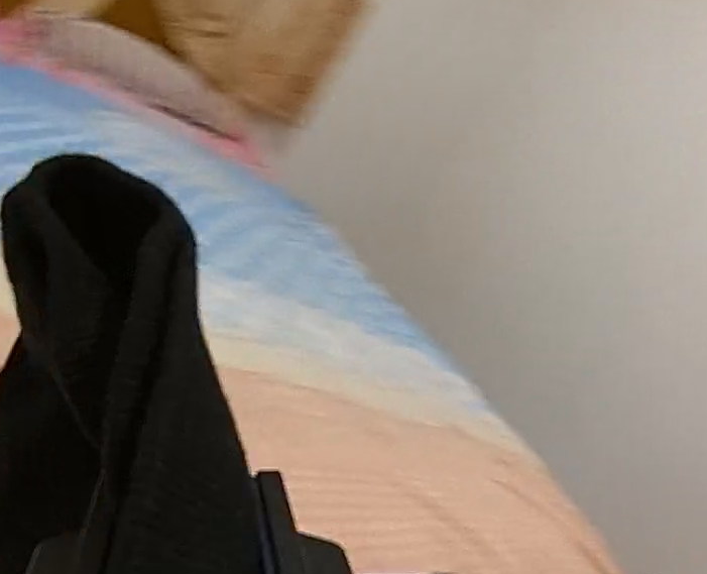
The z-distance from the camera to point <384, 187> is 7.8 ft.
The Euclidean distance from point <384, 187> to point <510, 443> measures 5.0 ft.
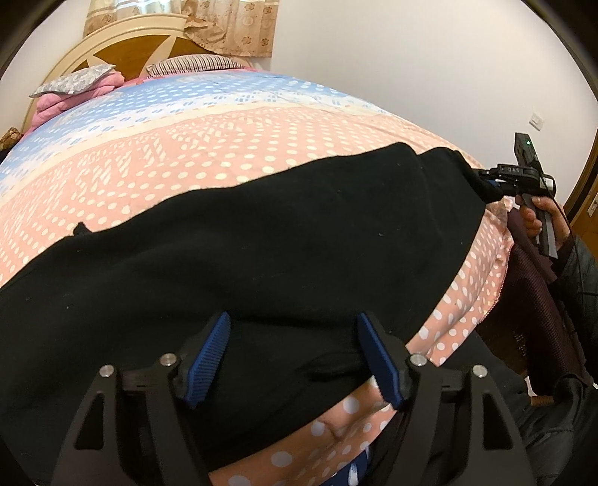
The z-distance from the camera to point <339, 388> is 0.3 ft.
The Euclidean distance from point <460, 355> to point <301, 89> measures 2.8 ft.
